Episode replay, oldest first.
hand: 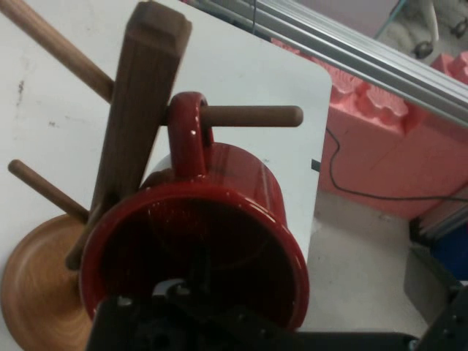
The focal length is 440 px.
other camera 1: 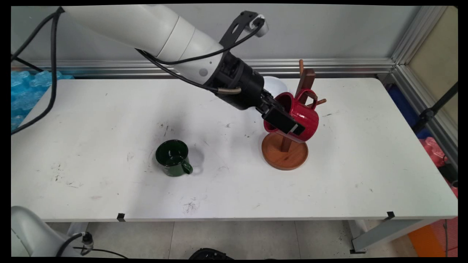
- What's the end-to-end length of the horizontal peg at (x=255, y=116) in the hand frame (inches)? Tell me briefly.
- Probably 1.7 inches.
